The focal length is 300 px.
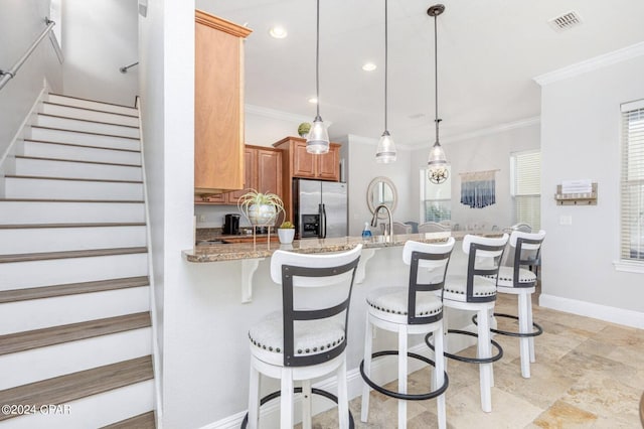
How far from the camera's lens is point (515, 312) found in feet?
12.3

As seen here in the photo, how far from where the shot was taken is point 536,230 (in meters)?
5.64

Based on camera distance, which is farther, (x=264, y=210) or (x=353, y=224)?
(x=353, y=224)

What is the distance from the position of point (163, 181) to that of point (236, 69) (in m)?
0.73

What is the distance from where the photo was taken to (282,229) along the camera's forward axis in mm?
1768

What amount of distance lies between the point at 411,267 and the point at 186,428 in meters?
1.37

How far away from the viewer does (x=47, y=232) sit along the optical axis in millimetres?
2006

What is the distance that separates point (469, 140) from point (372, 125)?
90.1 inches

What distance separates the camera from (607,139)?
3467 mm

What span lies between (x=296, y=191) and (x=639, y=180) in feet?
13.9

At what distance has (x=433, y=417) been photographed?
6.07ft

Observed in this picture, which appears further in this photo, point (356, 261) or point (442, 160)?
point (442, 160)

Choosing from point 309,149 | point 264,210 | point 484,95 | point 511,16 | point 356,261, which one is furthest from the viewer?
point 484,95

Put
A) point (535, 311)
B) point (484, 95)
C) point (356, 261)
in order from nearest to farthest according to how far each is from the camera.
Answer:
1. point (356, 261)
2. point (535, 311)
3. point (484, 95)

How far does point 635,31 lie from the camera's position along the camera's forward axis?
296 centimetres

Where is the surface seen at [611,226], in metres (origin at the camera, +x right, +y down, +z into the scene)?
(3.30, 0.13, 3.43)

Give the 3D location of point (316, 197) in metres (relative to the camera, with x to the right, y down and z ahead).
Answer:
(-0.09, -0.28, 5.11)

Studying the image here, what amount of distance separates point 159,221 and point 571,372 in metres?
3.20

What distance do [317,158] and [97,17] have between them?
4158mm

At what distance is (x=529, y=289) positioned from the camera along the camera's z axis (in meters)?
2.37

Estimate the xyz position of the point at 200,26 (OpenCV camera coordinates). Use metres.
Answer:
(-0.63, -0.97, 1.56)

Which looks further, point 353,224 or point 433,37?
point 353,224

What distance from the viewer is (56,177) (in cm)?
253
